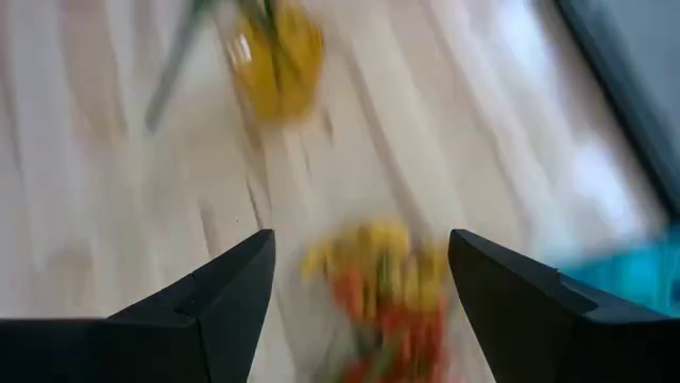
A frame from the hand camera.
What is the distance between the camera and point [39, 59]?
12.4 inches
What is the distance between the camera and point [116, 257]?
10.8 inches
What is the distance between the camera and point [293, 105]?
10.8 inches
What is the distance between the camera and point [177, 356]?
2.0 inches
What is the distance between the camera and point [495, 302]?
3.2 inches
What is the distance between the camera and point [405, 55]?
13.7 inches
